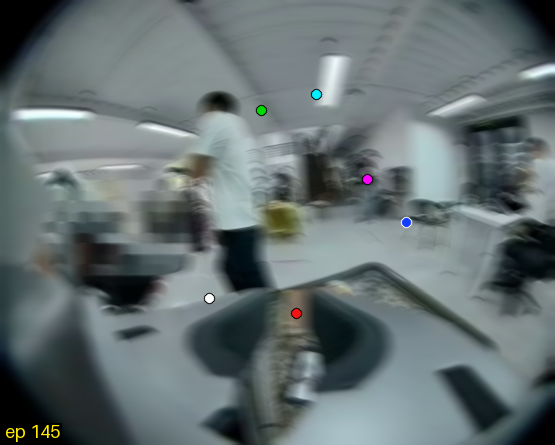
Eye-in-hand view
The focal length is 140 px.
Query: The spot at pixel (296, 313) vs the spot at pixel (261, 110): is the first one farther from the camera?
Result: nope
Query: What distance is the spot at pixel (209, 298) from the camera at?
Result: Roughly 4.7 feet.
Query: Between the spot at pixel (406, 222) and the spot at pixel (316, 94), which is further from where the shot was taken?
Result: The spot at pixel (406, 222).
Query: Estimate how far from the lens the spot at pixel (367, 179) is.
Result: Roughly 8.5 feet from the viewpoint.
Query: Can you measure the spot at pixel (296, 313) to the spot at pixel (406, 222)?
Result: Roughly 11.7 feet.
